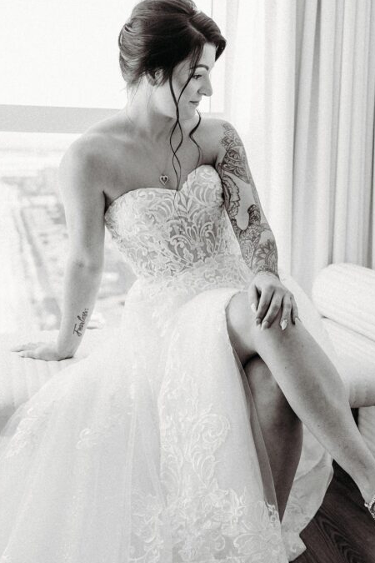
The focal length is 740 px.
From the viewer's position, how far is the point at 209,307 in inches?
66.6

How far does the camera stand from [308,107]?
2613mm

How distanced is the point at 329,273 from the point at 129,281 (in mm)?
750

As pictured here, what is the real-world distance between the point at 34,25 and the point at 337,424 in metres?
1.73

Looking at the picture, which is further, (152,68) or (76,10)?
(76,10)

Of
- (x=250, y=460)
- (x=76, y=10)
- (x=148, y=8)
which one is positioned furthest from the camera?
(x=76, y=10)

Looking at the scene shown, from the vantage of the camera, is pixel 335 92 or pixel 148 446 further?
pixel 335 92

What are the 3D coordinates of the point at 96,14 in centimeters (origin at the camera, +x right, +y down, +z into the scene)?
(-31, -91, 255)

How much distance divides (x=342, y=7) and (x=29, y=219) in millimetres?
1341

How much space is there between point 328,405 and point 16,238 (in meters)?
1.55

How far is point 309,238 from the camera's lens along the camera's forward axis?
8.93 ft

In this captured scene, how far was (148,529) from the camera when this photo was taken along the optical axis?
1.46 meters

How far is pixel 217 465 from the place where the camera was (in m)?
1.48

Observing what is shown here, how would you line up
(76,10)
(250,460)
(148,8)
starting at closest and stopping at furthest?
(250,460) → (148,8) → (76,10)

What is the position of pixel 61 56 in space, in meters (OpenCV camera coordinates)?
(-0.43, -0.76, 2.54)

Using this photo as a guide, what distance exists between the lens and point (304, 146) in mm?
2619

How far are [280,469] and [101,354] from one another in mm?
504

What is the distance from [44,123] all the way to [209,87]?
84cm

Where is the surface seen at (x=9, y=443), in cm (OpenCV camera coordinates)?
(-38, 35, 160)

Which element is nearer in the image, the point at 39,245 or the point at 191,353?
the point at 191,353

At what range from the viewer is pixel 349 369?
82.1 inches

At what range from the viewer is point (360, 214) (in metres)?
2.69

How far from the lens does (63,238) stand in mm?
2730
